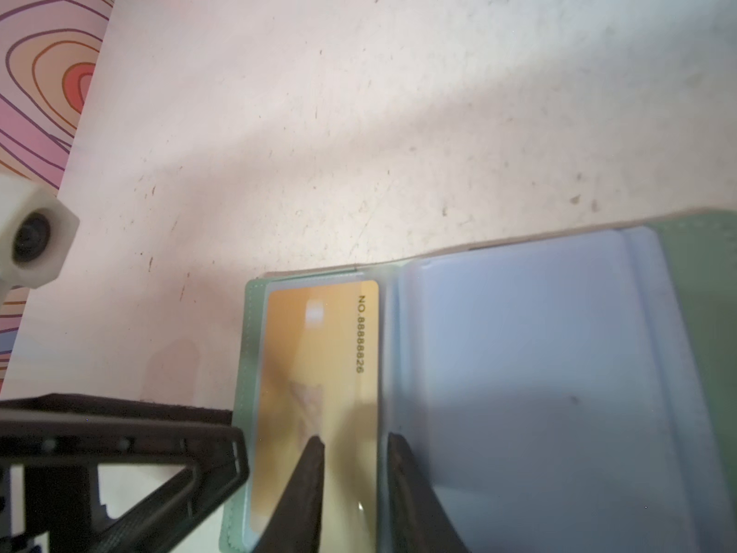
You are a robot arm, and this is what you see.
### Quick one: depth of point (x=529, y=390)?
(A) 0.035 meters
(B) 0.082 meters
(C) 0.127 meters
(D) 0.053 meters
(B)

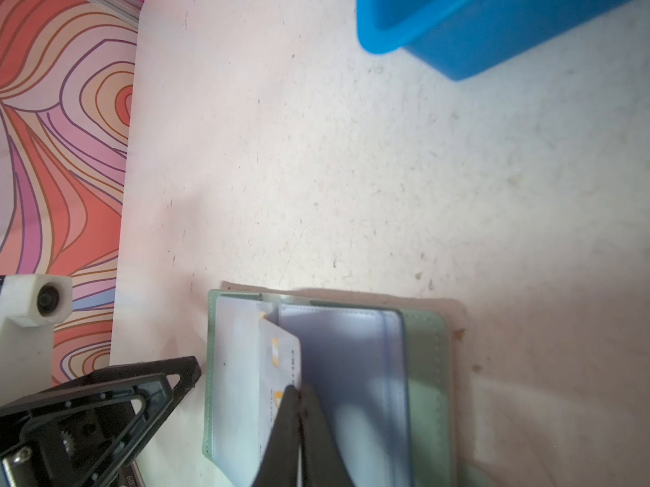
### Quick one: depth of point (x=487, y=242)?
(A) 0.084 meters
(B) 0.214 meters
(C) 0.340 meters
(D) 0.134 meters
(A)

